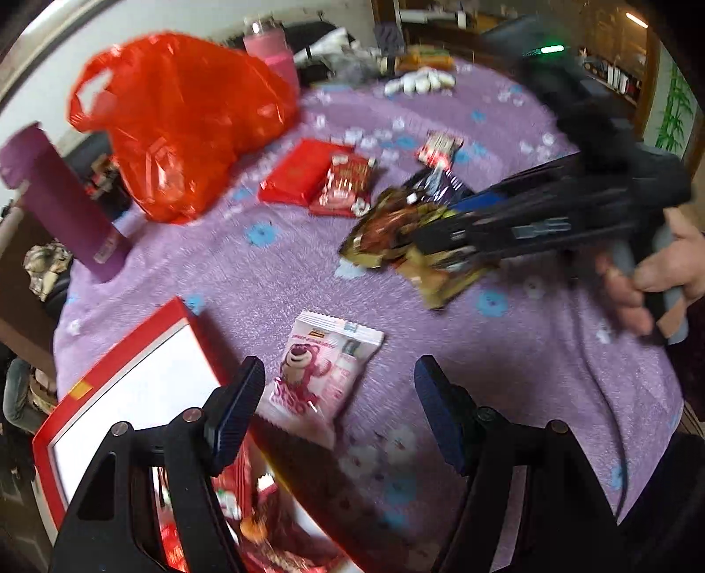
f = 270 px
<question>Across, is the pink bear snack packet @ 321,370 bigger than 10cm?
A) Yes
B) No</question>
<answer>B</answer>
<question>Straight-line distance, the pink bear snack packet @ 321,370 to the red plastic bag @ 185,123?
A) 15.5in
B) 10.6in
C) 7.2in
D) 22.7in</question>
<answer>B</answer>
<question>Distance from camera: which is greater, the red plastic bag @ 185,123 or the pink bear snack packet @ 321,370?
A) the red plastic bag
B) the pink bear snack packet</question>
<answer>A</answer>
